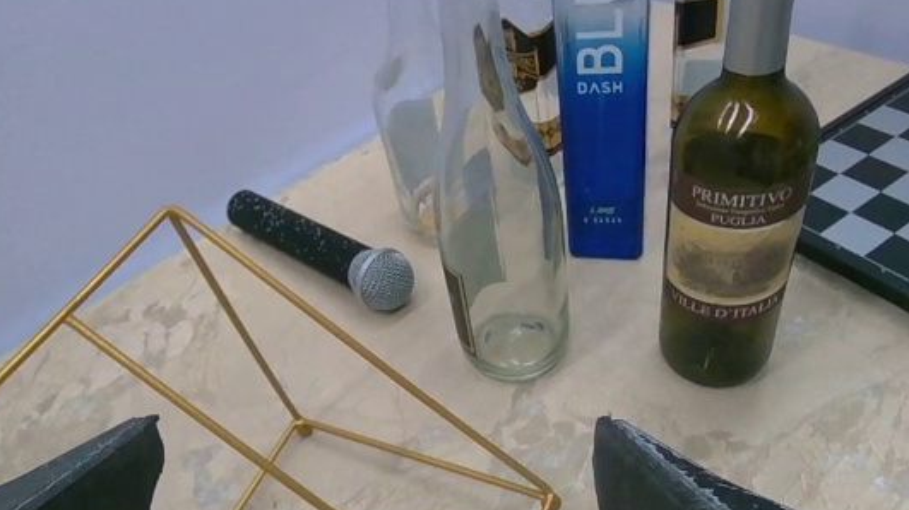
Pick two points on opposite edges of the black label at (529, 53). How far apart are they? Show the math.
Physical size ≈ 4.5 cm
Endpoints: (529, 33), (529, 89)
Size in the image = 89 - 33 = 56 px
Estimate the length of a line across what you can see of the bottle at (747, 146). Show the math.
Physical size ≈ 7.1 cm
Endpoints: (676, 130), (815, 162)
Size in the image = √((815 - 676)² + (162 - 130)²) = 143 px
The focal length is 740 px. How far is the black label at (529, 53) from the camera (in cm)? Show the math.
Distance from the camera = focal length · physical size / size in the image = 740 · 4.5 / 56 = 59.5 cm
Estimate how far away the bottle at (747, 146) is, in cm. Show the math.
Distance from the camera = focal length · physical size / size in the image = 740 · 7.1 / 143 = 36.7 cm
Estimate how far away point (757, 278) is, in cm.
42.0
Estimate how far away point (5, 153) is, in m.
0.628
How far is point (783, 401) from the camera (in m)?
0.482
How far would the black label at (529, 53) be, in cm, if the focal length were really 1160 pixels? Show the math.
Distance from the camera = focal length · physical size / size in the image = 1160 · 4.5 / 56 = 93.2 cm
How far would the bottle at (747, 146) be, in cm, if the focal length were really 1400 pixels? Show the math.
Distance from the camera = focal length · physical size / size in the image = 1400 · 7.1 / 143 = 69.5 cm
